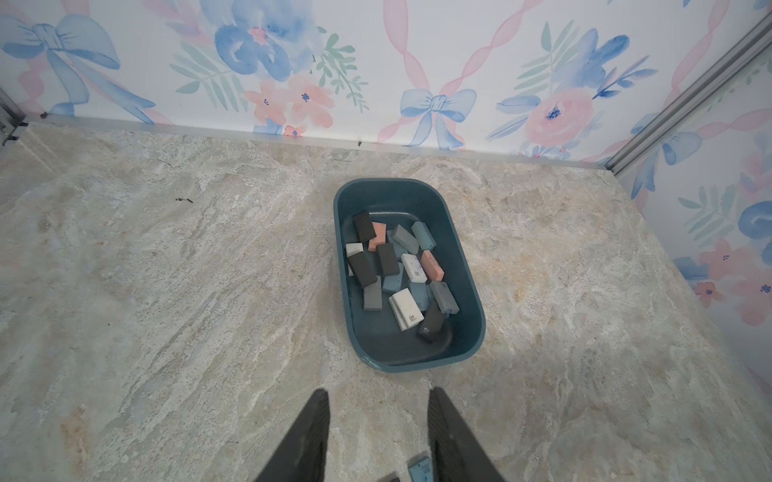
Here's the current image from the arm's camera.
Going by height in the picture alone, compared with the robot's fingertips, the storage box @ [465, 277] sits higher.
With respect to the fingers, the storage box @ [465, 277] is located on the right.
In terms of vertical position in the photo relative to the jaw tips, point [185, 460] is further down.
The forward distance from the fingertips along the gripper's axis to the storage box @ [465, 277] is 231 millimeters.
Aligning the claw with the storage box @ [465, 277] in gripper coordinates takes 110 millimeters right and 105 millimeters down.
